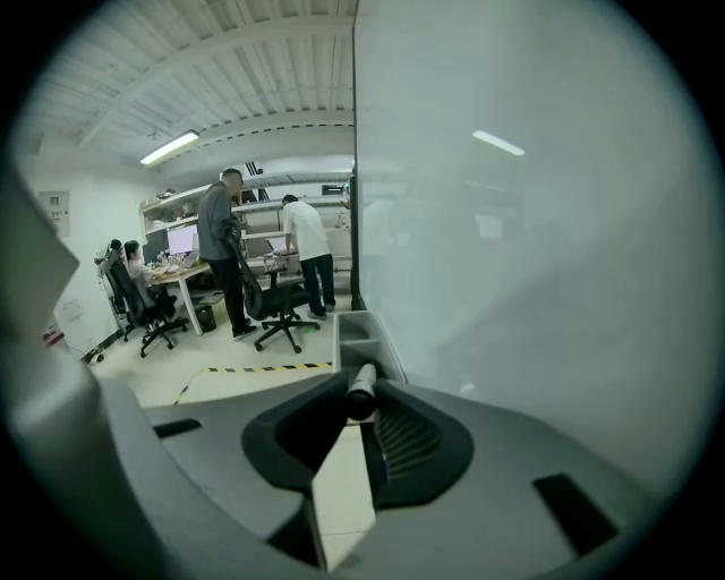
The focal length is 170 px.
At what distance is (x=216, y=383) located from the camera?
1003mm

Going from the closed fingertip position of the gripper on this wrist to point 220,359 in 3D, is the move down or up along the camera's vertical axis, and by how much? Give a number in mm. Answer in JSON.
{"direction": "down", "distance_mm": 627}

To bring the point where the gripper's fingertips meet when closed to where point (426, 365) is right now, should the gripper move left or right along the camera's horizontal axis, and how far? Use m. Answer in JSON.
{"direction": "right", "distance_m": 0.054}

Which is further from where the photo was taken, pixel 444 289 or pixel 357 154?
pixel 357 154

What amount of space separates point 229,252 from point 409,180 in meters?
1.62

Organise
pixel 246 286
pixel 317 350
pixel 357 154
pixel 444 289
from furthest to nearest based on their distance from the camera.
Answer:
pixel 317 350
pixel 246 286
pixel 357 154
pixel 444 289

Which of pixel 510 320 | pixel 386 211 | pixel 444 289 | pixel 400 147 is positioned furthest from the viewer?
pixel 386 211

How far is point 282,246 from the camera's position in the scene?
201.7 centimetres

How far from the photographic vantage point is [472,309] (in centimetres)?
7.1

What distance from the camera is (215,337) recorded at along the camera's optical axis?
5.127 feet

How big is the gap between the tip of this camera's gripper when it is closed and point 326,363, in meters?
1.38

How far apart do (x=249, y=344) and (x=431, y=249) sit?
6.302 feet

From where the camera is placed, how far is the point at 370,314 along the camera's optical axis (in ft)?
0.90

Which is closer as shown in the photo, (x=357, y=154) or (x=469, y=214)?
(x=469, y=214)

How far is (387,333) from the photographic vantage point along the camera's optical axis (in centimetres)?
21.2

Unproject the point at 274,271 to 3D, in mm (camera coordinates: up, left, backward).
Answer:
(160, 915, -1652)

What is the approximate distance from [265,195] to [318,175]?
8.818 ft

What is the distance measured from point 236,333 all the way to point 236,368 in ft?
1.61

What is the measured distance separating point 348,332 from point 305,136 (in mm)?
3503

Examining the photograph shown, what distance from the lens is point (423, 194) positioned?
10.4 cm

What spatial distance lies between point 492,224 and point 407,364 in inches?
5.47

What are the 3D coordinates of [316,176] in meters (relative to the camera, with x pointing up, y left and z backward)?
(1.728, 0.724, -2.350)

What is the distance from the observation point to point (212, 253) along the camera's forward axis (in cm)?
114.5

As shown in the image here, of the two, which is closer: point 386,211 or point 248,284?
point 386,211

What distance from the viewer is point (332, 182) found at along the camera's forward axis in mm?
2790

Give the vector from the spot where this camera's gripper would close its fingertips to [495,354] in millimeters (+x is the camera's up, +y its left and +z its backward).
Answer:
(25, -61, 49)

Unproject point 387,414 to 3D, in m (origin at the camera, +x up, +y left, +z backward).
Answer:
(-0.071, -0.014, -0.082)
